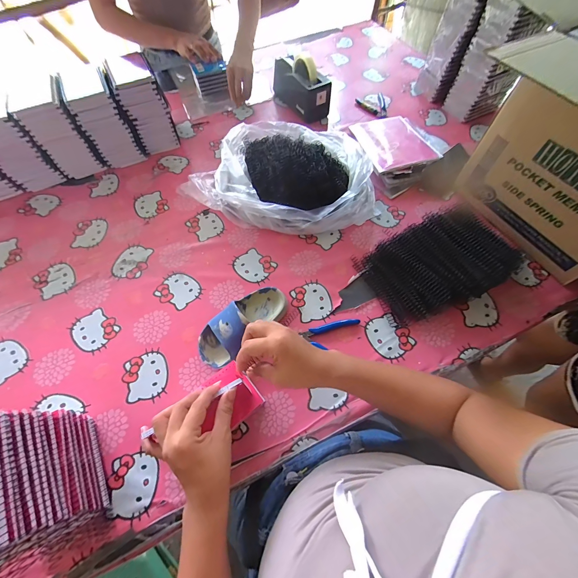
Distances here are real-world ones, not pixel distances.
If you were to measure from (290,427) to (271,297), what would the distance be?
222 millimetres

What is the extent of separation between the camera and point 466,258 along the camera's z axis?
497 millimetres

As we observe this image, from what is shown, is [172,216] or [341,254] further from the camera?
[172,216]

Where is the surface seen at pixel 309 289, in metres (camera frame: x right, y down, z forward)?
(0.041, 0.000, 0.544)

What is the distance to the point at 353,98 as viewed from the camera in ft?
2.778

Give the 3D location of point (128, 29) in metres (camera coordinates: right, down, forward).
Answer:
(-0.535, -0.866, 0.918)

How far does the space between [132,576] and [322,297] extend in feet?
2.221

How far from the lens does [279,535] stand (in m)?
0.290

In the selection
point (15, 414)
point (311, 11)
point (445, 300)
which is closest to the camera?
point (15, 414)

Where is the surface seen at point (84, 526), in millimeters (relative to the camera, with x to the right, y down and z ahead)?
(-246, 286, 332)

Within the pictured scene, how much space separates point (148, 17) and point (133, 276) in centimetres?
95.8

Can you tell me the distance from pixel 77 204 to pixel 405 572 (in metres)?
0.844

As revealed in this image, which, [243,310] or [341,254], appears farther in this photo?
[341,254]

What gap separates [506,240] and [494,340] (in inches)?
9.61

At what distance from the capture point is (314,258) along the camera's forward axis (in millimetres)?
576

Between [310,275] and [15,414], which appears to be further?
[310,275]

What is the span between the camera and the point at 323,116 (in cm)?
78.5

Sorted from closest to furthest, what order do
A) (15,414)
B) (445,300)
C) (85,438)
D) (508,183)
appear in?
(15,414), (85,438), (445,300), (508,183)

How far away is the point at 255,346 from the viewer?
329 millimetres

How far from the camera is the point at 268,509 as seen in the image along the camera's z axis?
35.9 centimetres

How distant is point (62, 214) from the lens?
0.644 metres

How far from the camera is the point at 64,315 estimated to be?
0.524 metres

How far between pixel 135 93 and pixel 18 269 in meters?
0.459
